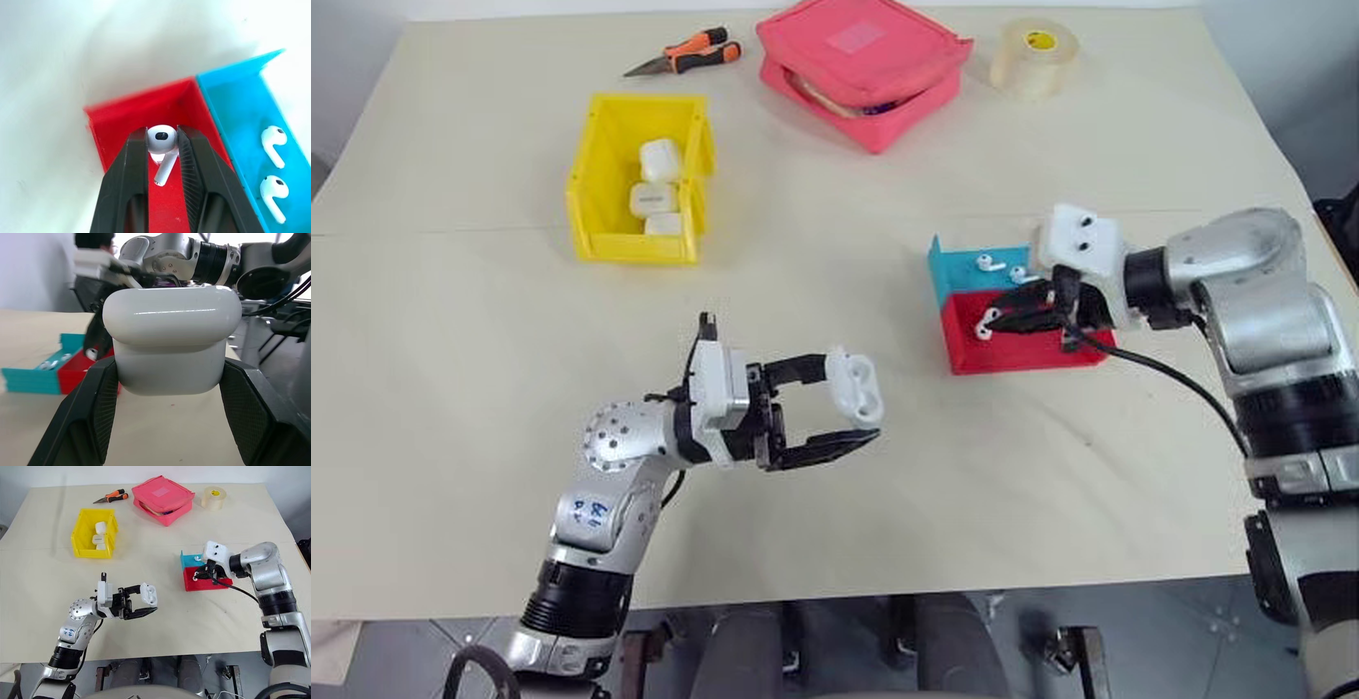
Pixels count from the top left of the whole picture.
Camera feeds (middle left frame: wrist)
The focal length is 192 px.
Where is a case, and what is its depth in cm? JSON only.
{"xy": [170, 337], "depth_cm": 7.3}
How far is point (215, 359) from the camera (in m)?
0.081
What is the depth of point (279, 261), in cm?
27.6
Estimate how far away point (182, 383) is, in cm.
8.6
